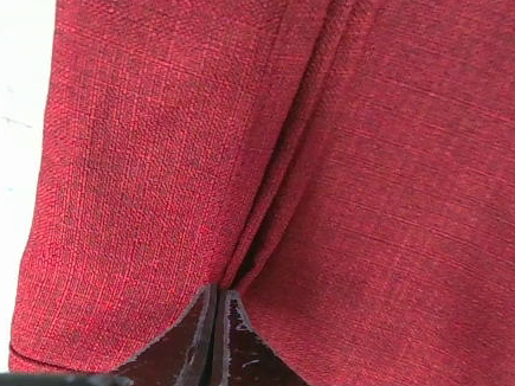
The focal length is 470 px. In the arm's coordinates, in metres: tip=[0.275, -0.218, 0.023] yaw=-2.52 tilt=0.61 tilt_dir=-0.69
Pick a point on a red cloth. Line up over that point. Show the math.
Red cloth: at (366, 142)
Going straight down, the gripper lands at: (227, 290)
Offset right in the picture ≈ 0.042 m
Offset up in the picture ≈ 0.050 m
Picture right, in the arm's axes = (cos(yaw), sin(yaw)) = (cos(-2.52), sin(-2.52)) = (-0.813, -0.582)
Picture up, in the arm's axes = (-sin(yaw), cos(yaw)) = (0.582, -0.813)
Move = offset right × picture right + offset up × picture up = 0.042 × (-0.813, -0.582) + 0.050 × (0.582, -0.813) = (-0.005, -0.065) m
New position = tip + move = (0.275, -0.218) + (-0.005, -0.065) = (0.270, -0.283) m
Distance to move = √((-0.005)² + (-0.065)²) = 0.065 m
Already lined up (within 0.02 m)? 0.065 ≥ 0.02, so no
